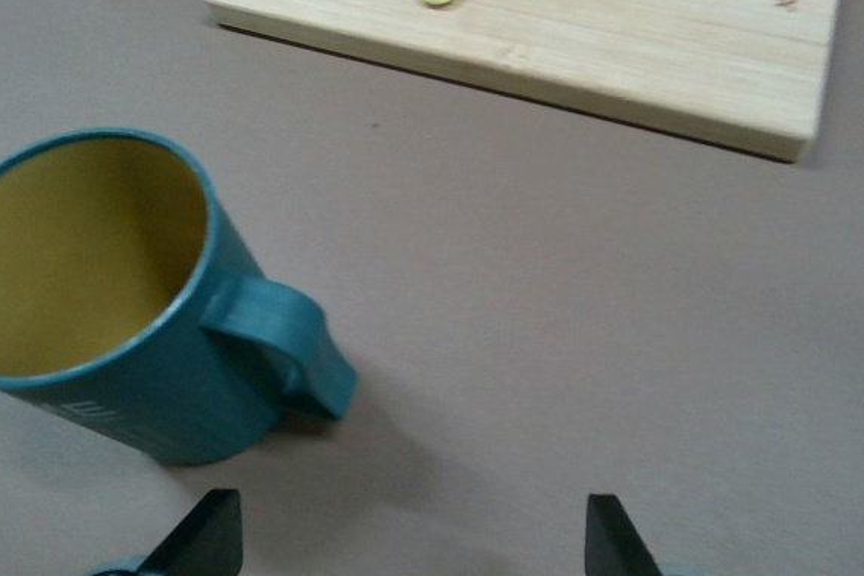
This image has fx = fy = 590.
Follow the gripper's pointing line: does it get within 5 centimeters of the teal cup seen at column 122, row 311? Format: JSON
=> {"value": false}
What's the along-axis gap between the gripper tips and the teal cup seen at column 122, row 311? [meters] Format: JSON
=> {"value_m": 0.063}
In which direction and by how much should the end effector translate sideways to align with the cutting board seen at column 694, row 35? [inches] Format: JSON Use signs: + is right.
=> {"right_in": 5.2}
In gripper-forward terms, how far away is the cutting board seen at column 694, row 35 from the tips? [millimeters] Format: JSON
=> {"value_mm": 148}
